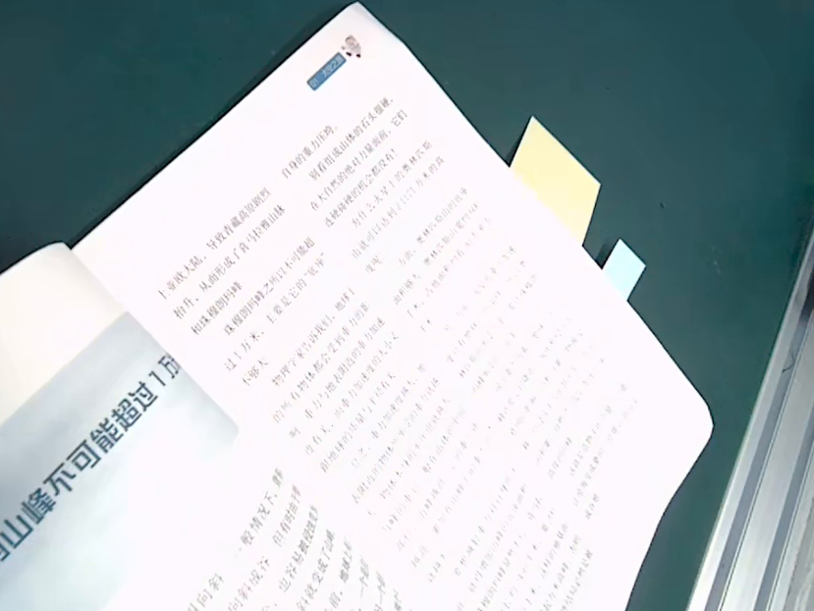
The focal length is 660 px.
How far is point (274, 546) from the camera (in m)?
0.208
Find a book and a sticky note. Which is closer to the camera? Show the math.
Book: at (312, 430), depth ≈ 23.4 cm
Sticky note: at (548, 168), depth ≈ 31.7 cm
Comparison: 23.4 < 31.7
Closer: book
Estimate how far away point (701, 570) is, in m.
0.306
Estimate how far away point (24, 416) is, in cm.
17.3
